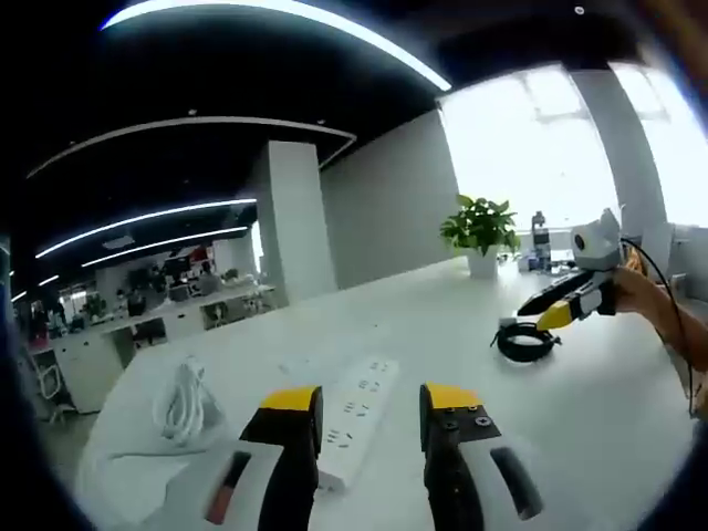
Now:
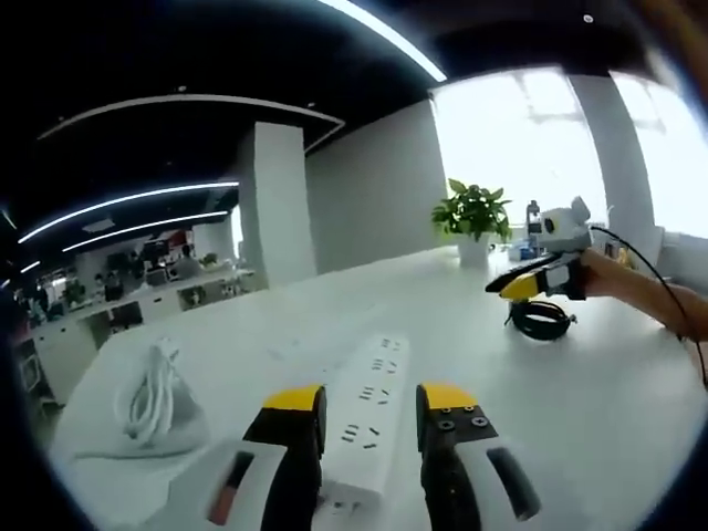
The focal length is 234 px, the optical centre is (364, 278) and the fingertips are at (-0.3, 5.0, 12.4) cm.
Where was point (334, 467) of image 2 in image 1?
[330, 470]
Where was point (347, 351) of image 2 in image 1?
[349, 368]
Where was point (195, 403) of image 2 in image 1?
[218, 410]
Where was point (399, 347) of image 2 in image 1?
[387, 369]
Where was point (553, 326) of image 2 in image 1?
[537, 349]
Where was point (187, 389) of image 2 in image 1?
[212, 399]
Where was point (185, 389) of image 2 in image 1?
[210, 399]
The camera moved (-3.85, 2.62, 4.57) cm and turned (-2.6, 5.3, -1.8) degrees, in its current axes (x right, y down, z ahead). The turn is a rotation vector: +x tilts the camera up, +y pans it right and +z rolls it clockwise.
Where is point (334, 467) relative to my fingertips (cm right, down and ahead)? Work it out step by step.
Same point in image 1: (330, 470)
Lens distortion: too large to triangulate
Depth ~ 12.1 cm
Right of the camera ~ -2.1 cm
Down from the camera ~ 13.0 cm
From the fingertips = (right, down, depth) - fingertips = (-2.1, 13.0, 12.1) - (-0.3, 5.0, 12.4) = (-1.8, 8.0, -0.3) cm
Would closing now pinch that exact spot? no
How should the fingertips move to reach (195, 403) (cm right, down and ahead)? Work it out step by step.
Same point in image 1: (218, 410)
Lens distortion: too large to triangulate
Depth ~ 16.8 cm
Right of the camera ~ -17.5 cm
Down from the camera ~ 12.9 cm
From the fingertips = (right, down, depth) - fingertips = (-17.5, 12.9, 16.8) - (-0.3, 5.0, 12.4) = (-17.2, 7.9, 4.4) cm
Would closing now pinch that exact spot? no
